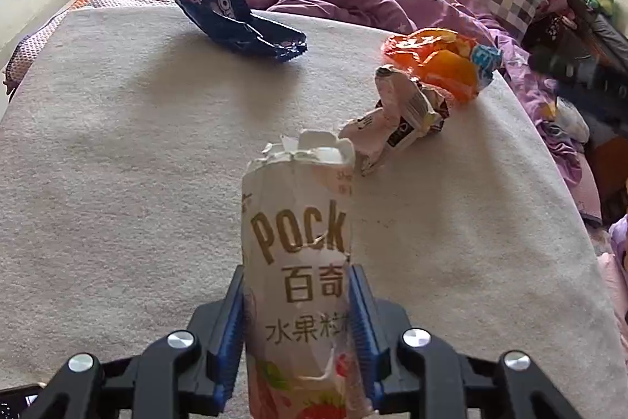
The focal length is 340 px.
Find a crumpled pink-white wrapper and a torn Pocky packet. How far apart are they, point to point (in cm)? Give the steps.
Crumpled pink-white wrapper: at (394, 123), depth ≈ 21.0 cm
Torn Pocky packet: at (301, 285), depth ≈ 9.2 cm
Difference in the image plane ≈ 9.1 cm
Depth difference = 21.0 - 9.2 = 11.8 cm
Total distance = √(difference in the image plane² + depth difference²) = √(9.1² + 11.8²) = 14.9 cm
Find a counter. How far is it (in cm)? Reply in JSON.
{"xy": [110, 174], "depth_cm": 17.9}
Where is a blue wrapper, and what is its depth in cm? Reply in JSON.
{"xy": [242, 24], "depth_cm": 25.4}
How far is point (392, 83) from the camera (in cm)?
20.7
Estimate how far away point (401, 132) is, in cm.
21.4
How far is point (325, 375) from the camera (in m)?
0.08
